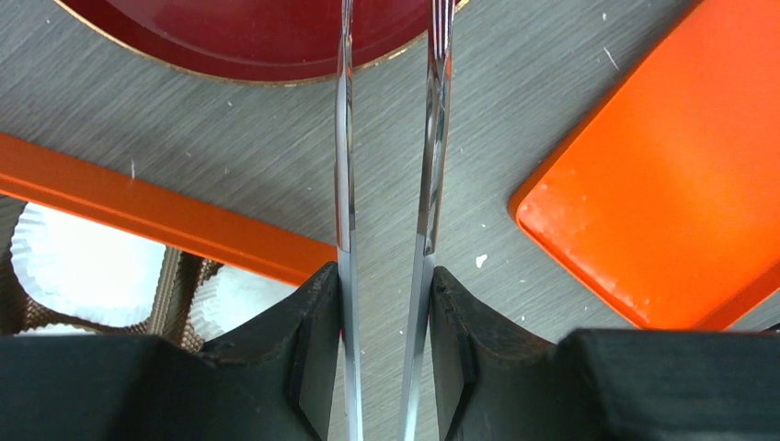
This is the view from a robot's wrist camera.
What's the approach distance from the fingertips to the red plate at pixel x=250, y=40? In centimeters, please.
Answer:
14.3 centimeters
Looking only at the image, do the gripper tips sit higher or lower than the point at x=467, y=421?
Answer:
Higher
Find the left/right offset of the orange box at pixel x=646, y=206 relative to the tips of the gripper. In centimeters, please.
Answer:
Right by 18.3 centimeters
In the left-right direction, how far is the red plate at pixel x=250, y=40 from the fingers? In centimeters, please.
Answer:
Left by 7.7 centimeters
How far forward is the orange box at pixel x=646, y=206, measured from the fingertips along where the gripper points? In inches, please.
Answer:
4.1 inches
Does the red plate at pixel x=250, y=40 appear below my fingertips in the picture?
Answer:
No
